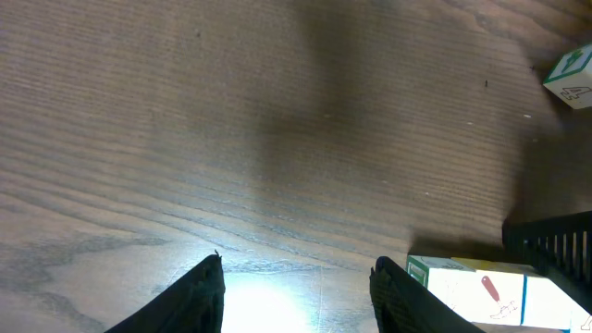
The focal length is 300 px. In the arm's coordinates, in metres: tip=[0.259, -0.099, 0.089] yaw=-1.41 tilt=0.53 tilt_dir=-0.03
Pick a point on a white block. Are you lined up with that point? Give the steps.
White block: pixel (568, 81)
Going straight down, the gripper lands at: (279, 228)
Offset right in the image ≈ 0.189 m
Offset up in the image ≈ 0.098 m
Image right, in the arm's axes = (cos(yaw), sin(yaw)) = (cos(-1.41), sin(-1.41)) = (0.160, -0.987)
Image up, in the arm's axes = (-sin(yaw), cos(yaw)) = (0.987, 0.160)
Move = offset right × image right + offset up × image up = 0.189 × (0.160, -0.987) + 0.098 × (0.987, 0.160) = (0.127, -0.171) m
New position = tip + move = (0.259, -0.099) + (0.127, -0.171) = (0.386, -0.270) m
Length of the move = √(0.127² + (-0.171)²) = 0.213 m
Lined up (within 0.02 m)? 0.213 ≥ 0.02, so no
